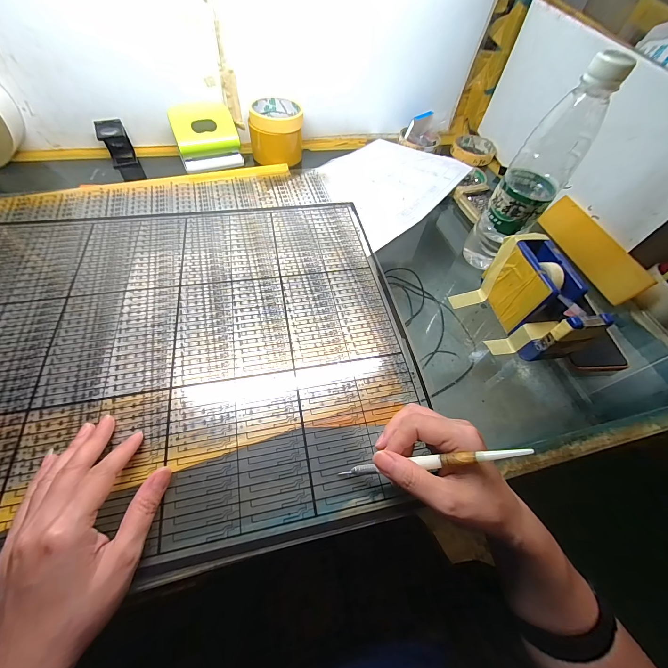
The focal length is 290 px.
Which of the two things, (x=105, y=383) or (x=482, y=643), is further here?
(x=482, y=643)

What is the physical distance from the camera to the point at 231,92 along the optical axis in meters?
0.502

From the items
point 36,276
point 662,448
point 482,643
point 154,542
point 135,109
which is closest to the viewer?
point 154,542

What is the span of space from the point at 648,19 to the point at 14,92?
102.0cm

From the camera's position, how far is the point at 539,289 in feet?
1.030

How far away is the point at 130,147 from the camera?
1.703ft

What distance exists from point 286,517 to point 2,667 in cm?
17.3

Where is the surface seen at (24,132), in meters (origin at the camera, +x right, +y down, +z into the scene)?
(-0.505, -0.329, 0.480)

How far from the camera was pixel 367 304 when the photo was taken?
0.368m

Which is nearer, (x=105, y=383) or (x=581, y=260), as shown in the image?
(x=105, y=383)

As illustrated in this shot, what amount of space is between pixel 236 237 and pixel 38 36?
1.249 ft

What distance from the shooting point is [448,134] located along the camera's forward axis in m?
0.678

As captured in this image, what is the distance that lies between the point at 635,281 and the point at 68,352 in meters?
0.684

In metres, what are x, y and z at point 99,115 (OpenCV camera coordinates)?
(-0.388, -0.361, 0.486)

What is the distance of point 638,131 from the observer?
1.244 ft

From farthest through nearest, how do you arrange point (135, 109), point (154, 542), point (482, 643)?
point (135, 109)
point (482, 643)
point (154, 542)

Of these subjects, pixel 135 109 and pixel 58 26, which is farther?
pixel 135 109

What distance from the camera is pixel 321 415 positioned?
28.9 centimetres

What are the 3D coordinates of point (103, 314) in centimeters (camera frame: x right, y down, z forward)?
(-26.0, -2.1, 33.1)

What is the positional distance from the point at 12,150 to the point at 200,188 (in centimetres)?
30.4

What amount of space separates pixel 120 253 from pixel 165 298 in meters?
0.108

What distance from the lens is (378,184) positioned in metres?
0.530

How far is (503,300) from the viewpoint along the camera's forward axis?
1.195 feet
